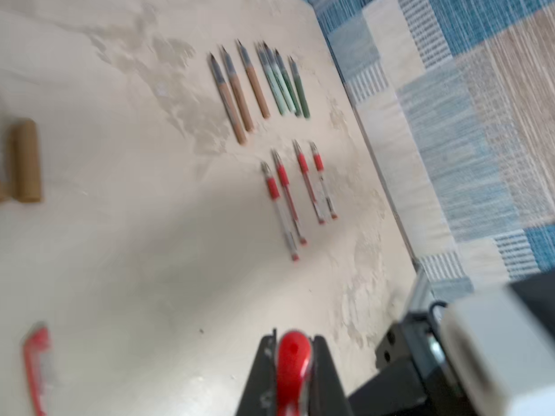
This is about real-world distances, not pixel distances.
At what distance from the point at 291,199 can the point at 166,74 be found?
0.225m

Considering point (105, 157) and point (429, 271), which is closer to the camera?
point (105, 157)

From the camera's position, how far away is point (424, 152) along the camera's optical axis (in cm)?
73.6

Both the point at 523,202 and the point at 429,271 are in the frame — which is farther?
the point at 429,271

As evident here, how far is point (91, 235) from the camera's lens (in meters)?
0.251

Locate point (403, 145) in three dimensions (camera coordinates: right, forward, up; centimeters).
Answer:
(33.2, 76.3, 15.6)

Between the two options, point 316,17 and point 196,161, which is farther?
point 316,17

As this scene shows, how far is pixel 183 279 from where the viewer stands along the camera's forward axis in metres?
0.298

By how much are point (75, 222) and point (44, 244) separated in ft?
0.079

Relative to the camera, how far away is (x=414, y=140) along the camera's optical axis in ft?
2.442

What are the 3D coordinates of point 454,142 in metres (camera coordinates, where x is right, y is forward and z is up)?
(0.428, 0.690, 0.150)

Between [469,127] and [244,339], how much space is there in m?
0.661

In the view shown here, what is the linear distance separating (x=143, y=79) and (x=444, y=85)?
659mm

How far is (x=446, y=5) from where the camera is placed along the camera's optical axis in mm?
627

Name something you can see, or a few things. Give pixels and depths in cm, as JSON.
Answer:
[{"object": "small red plastic cap", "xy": [294, 371], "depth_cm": 8.0}]

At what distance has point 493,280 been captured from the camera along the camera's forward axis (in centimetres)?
72.0

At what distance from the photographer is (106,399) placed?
23.4 centimetres

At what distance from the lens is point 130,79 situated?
1.017ft
